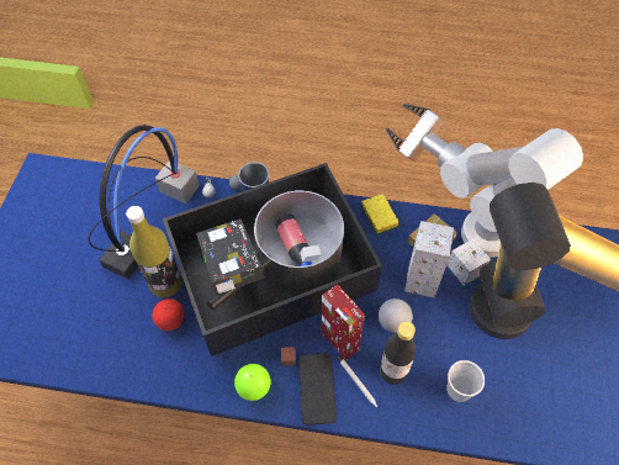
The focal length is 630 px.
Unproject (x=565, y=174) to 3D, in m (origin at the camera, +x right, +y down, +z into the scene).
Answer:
(0.484, -0.110, 1.182)

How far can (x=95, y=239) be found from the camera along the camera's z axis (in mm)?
1528

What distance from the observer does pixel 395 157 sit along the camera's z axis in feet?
8.014

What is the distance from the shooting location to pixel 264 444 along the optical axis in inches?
74.72

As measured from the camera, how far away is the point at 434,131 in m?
1.524

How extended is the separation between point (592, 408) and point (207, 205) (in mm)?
929

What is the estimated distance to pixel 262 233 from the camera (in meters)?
1.485

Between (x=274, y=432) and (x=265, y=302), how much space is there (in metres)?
0.650

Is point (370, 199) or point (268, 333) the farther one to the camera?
point (370, 199)

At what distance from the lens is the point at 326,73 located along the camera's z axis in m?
2.676

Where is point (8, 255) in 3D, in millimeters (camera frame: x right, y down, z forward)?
(-714, 55, 1508)

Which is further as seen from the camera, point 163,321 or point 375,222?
point 375,222

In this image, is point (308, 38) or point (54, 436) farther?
point (308, 38)

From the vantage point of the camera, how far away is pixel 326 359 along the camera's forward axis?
136.2 cm

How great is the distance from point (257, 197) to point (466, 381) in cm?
62.0

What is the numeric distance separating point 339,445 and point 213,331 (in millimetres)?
804

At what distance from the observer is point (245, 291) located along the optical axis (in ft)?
4.761
